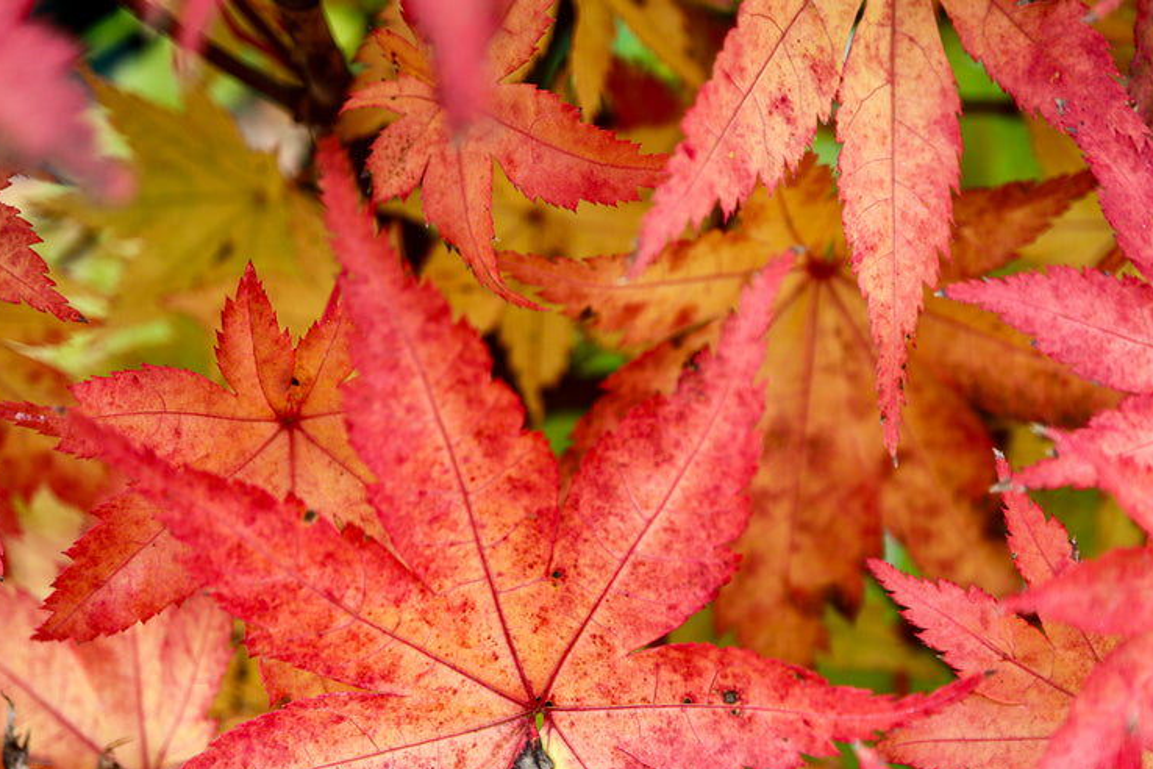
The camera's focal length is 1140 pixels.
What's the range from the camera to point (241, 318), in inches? Looks like 4.9 inches.
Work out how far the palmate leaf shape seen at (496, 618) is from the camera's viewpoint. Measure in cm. 11.2 centimeters.
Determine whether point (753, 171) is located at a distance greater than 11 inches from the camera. No.
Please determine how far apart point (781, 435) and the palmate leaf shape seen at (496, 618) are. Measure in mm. Estimated: 66 millimeters.
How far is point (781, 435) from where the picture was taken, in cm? Looks like 16.4 centimeters.
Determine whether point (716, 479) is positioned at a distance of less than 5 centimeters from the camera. No.
